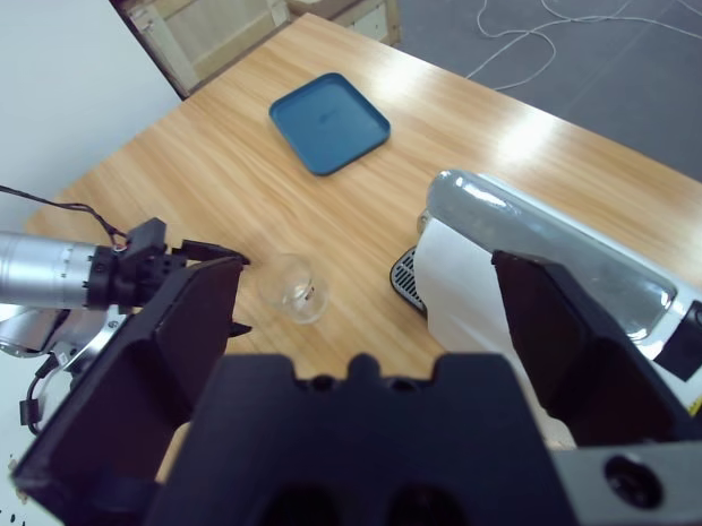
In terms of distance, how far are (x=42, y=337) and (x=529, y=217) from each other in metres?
0.555

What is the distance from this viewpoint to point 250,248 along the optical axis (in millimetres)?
551

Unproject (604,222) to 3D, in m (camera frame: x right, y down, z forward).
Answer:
(0.346, -0.056, 0.449)

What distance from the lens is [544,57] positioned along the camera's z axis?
1.686 meters

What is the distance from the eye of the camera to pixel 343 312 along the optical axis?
18.40 inches

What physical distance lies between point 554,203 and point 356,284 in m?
0.309

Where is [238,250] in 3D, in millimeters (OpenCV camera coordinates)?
(-183, -20, 554)

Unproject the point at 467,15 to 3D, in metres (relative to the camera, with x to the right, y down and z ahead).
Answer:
(0.672, -1.435, 1.961)

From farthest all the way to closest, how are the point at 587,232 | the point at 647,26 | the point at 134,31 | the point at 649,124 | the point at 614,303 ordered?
the point at 647,26, the point at 649,124, the point at 134,31, the point at 587,232, the point at 614,303

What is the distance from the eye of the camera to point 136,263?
12.40 inches

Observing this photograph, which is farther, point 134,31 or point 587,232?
point 134,31

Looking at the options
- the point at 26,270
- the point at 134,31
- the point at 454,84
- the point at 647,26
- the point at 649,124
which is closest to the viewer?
the point at 26,270

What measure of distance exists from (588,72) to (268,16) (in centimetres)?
149.0

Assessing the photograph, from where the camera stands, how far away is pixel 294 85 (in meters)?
0.729

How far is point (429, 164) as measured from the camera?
557mm

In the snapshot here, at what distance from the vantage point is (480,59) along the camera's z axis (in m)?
1.765

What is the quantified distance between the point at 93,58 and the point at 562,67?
1895 millimetres

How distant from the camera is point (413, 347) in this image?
1.392 feet

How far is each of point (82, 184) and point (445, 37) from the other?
1.950 metres

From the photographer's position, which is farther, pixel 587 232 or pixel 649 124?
pixel 649 124

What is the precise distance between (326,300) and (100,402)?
0.418m

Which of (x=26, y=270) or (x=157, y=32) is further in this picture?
(x=157, y=32)

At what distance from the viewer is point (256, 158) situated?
0.646 m
